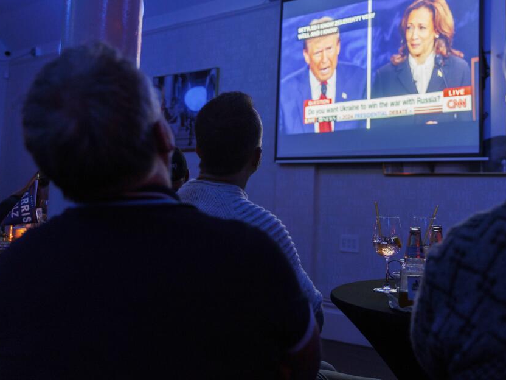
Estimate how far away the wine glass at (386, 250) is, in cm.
221.7
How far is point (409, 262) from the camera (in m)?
1.709
